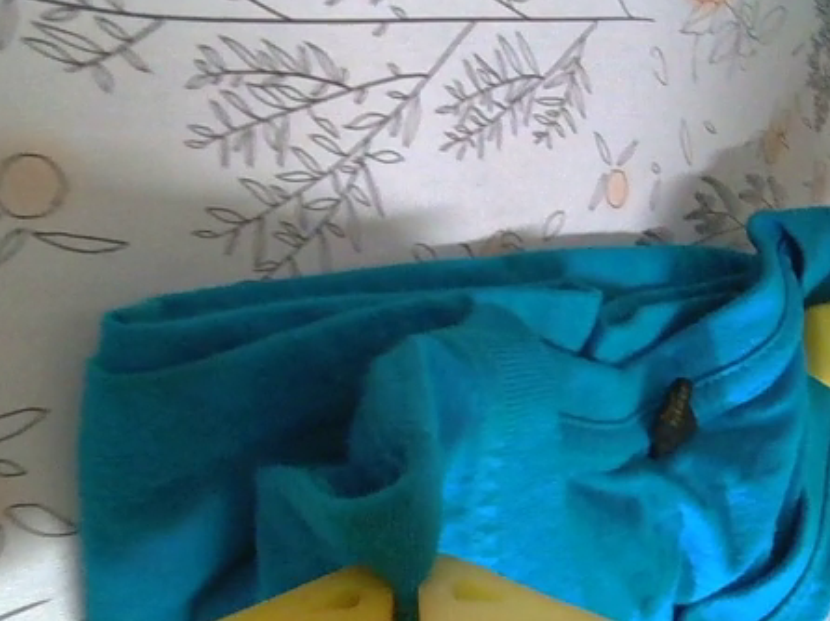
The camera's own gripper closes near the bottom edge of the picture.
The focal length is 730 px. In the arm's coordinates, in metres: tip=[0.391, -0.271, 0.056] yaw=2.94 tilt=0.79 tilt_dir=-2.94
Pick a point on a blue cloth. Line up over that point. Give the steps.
Blue cloth: pixel (285, 430)
Where the gripper would land: (256, 509)
Error right in the picture ≈ 0.000 m
Error up in the picture ≈ 0.016 m
Picture right, in the arm's axes = (cos(yaw), sin(yaw)) = (cos(2.94), sin(2.94)) = (-0.980, 0.200)
Picture up, in the arm's axes = (-sin(yaw), cos(yaw)) = (-0.200, -0.980)
Move = error right * picture right + error up * picture up = 0.000 * (-0.980, 0.200) + 0.016 * (-0.200, -0.980) = (-0.003, -0.016) m
Target = tip + move = (0.391, -0.271) + (-0.003, -0.016) = (0.388, -0.287) m
Length of the move = sqrt((-0.003)^2 + (-0.016)^2) = 0.016 m
Lined up to begin with (within 0.02 m)? 0.016 < 0.02, so yes
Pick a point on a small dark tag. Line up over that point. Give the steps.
Small dark tag: pixel (674, 428)
Where the gripper would land: (256, 509)
Error right in the picture ≈ 0.100 m
Error up in the picture ≈ -0.003 m
Picture right, in the arm's axes = (cos(yaw), sin(yaw)) = (cos(2.94), sin(2.94)) = (-0.980, 0.200)
Picture up, in the arm's axes = (-sin(yaw), cos(yaw)) = (-0.200, -0.980)
Move = error right * picture right + error up * picture up = 0.100 * (-0.980, 0.200) + (-0.003) * (-0.200, -0.980) = (-0.097, 0.023) m
Target = tip + move = (0.391, -0.271) + (-0.097, 0.023) = (0.294, -0.248) m
Length of the move = sqrt((-0.097)^2 + 0.023^2) = 0.100 m
Lined up to begin with (within 0.02 m)? 0.100 >= 0.02, so no
